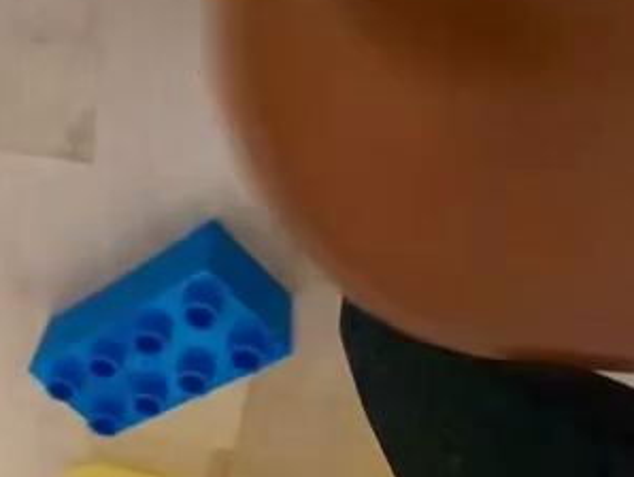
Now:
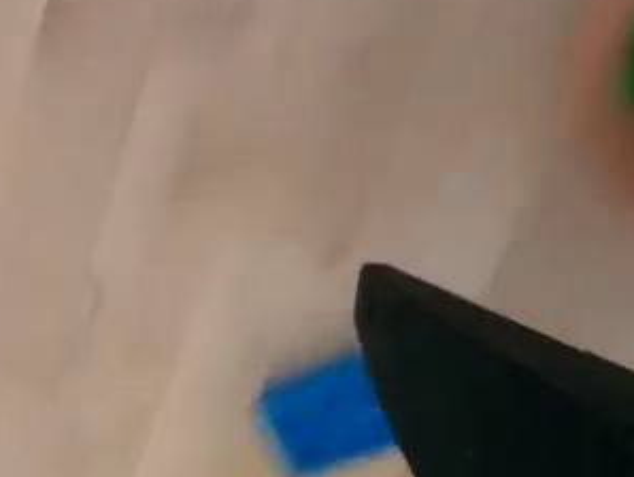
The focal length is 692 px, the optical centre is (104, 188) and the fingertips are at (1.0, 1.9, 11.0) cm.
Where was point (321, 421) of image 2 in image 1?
[121, 360]
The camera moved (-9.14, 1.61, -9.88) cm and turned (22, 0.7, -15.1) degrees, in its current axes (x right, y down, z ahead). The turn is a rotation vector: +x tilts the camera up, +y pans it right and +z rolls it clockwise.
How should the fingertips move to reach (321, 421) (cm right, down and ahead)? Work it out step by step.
In image 1: (121, 360)
Lens distortion: small
Corrected for the turn = (121, 360) rotated by (-22, -0.7, 15.1) degrees = (21, 683)
Shift in x = 21 - 321 = -300 px
Pixels from centre = 21 - 104 = -83 px
Depth = (focal length * move right - pixels from centre * move ahead) / shift = (692 * (-9.14) - (-83) * (-9.88)) / (-300) = (-6324.88 - 820.04) / (-300) = -7144.92 / (-300) = 23.8 cm
Right of the camera = (x - centre x) * depth / focal length = (321 - 104) * 23.8 / 692 = 7.5 cm
Down from the camera = (y - centre y) * depth / focal length = (421 - 188) * 23.8 / 692 = 8.0 cm
From the fingertips = (right, down, depth) - fingertips = (7.5, 8.0, 23.8) - (1.0, 1.9, 11.0) = (6.5, 6.1, 12.8) cm
Is that point where the fingertips would close? no
